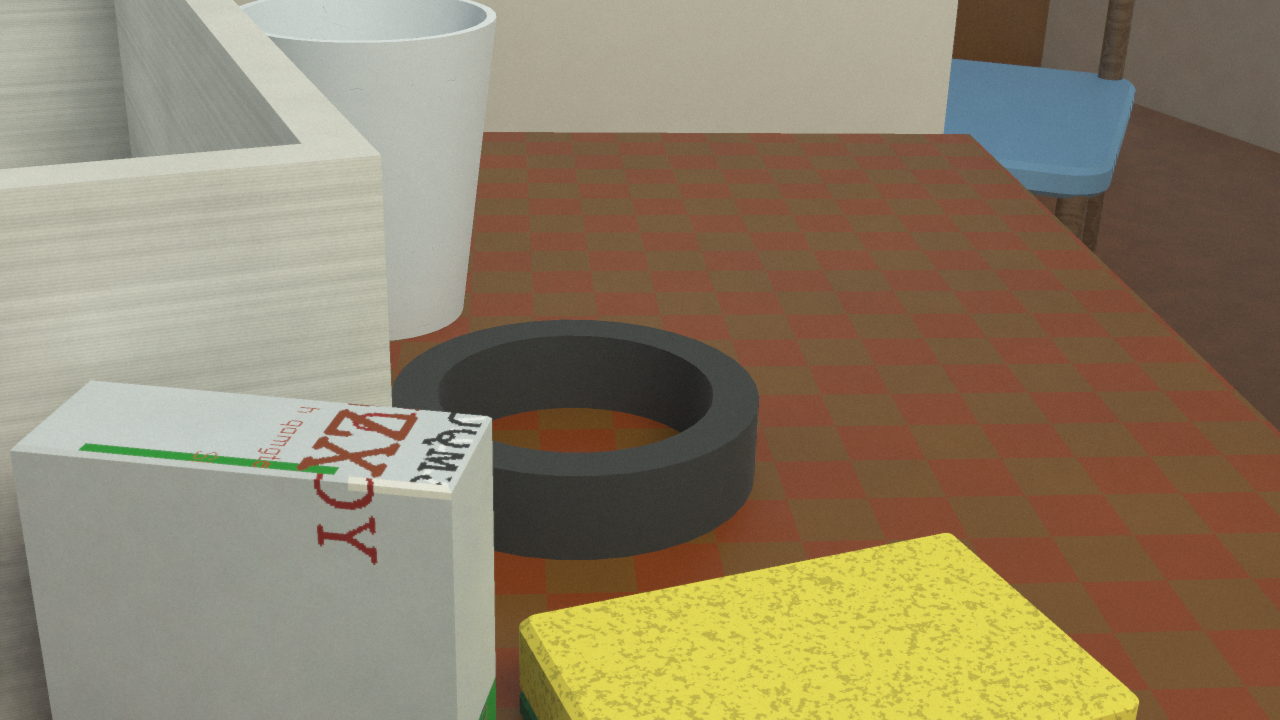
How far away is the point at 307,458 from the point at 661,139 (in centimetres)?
51.4

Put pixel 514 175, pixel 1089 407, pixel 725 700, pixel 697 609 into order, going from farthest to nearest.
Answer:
pixel 514 175
pixel 1089 407
pixel 697 609
pixel 725 700

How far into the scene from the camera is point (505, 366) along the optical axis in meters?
0.448

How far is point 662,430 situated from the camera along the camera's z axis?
0.449 meters

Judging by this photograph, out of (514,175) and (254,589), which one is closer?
(254,589)

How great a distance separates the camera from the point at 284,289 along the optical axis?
0.937 feet

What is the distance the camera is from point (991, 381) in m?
0.488

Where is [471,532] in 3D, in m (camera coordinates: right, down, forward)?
(-0.029, 0.029, 0.256)

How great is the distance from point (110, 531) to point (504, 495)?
5.34 inches

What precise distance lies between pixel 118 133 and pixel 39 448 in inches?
16.69

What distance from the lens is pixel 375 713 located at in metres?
0.260

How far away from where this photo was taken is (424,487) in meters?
0.241

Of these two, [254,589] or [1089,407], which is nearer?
[254,589]

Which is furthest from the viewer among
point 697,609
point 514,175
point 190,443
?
point 514,175

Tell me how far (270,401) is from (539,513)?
4.75 inches

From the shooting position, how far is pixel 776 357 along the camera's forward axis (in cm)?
50.1

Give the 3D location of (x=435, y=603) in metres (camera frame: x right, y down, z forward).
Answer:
(-0.034, 0.040, 0.249)

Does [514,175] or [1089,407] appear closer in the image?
[1089,407]

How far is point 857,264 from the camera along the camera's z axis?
58.6 cm

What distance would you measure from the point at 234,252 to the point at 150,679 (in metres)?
0.078

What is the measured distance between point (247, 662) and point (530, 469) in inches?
4.88

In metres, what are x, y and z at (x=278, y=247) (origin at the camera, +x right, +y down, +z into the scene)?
(-0.067, -0.021, 0.282)

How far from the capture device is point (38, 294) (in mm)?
268
